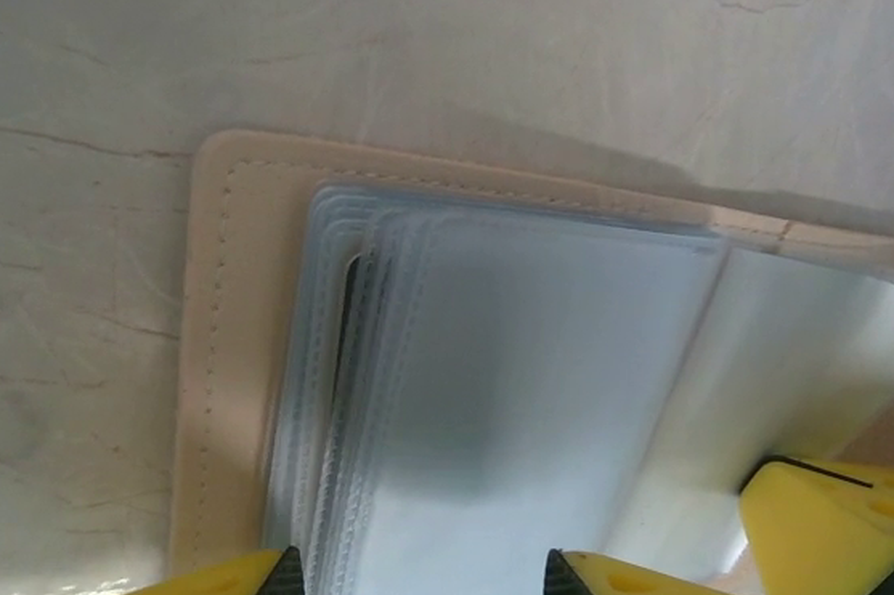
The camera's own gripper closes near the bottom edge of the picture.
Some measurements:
> How far is it from the fingertips to the credit cards @ (x=344, y=319)?
0.04 metres
> Sideways move to line up with the card holder @ (x=230, y=377), please.
0.03 metres to the left
> Tell me the distance from the viewpoint to the card holder @ (x=230, y=377).
0.09 metres
> In its own camera frame, must the tool tip rise or drop to point straight at the card holder @ (x=230, y=377)?
up
